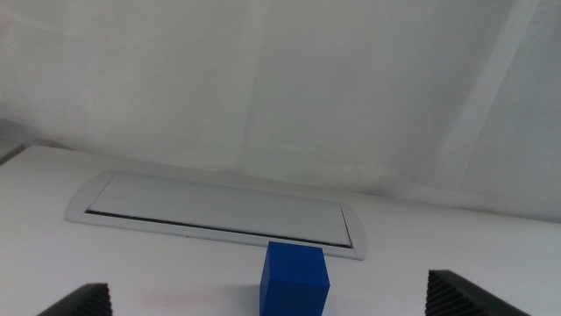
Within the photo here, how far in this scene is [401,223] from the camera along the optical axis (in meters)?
0.533

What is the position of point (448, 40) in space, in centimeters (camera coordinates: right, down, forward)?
(20.5, -14.9, 49.9)

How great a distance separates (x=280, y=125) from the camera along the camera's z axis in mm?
543

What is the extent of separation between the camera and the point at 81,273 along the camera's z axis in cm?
34.6

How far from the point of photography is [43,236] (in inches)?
14.95

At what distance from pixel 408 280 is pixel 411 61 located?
270mm

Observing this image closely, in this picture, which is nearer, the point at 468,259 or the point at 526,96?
the point at 468,259

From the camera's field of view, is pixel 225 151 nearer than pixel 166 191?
No

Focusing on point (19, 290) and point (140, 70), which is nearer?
point (19, 290)

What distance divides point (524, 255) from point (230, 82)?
0.442m

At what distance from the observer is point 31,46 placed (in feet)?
1.616

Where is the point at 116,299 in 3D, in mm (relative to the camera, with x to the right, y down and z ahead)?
(-138, 114, 326)

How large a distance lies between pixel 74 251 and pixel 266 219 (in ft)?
0.664

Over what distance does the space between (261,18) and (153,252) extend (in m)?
0.291

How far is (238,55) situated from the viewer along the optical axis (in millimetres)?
496

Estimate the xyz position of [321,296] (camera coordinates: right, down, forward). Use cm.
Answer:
(2.8, 10.6, 31.0)

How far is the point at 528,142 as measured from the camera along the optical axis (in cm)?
56.9

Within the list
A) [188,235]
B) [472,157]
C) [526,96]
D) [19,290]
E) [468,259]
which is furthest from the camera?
[472,157]

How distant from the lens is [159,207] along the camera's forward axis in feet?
1.494

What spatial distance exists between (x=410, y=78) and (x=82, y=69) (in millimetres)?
421

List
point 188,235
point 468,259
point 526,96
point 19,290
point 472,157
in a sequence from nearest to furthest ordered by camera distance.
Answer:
point 19,290
point 188,235
point 468,259
point 526,96
point 472,157

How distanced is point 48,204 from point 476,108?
0.540 meters

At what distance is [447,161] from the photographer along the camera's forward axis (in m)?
0.579
